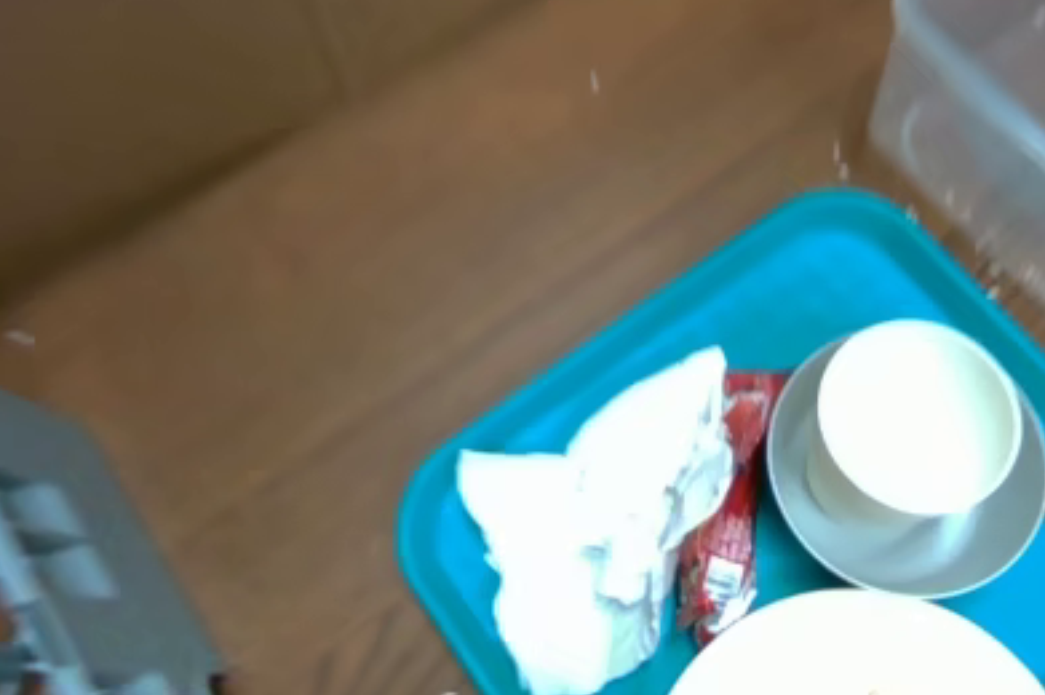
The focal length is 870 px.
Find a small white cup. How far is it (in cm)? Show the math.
Position in the image: (915, 439)
Edges: (893, 530), (940, 324)
Apparent size = sqrt((940 - 893)^2 + (530 - 324)^2) = 211 px
True size ≈ 8.3 cm
Distance from the camera = focal length * true size / apparent size = 870 * 8.3 / 211 = 34.2 cm
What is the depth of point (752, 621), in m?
0.371
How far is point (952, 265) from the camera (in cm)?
43.5
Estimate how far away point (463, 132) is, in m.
0.480
